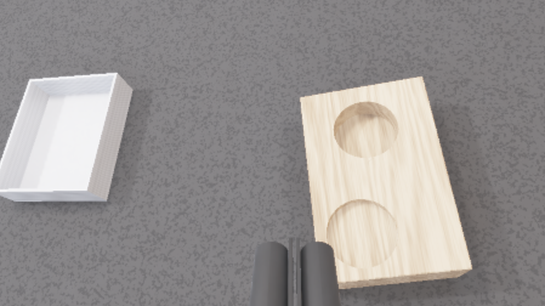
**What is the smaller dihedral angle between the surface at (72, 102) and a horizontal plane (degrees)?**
0°.

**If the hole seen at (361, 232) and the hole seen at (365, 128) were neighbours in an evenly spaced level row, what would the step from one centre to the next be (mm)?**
60 millimeters.

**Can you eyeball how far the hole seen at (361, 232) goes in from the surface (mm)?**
5 millimeters.

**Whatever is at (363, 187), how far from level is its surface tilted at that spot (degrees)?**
0°.

